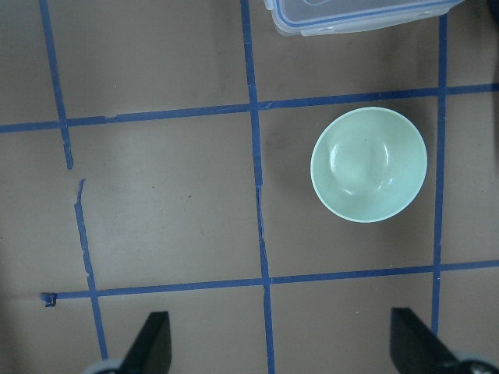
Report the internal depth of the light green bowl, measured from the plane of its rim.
about 50 millimetres

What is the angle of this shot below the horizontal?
about 78 degrees

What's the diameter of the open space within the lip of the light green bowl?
about 126 millimetres

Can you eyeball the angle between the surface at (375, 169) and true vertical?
about 76 degrees

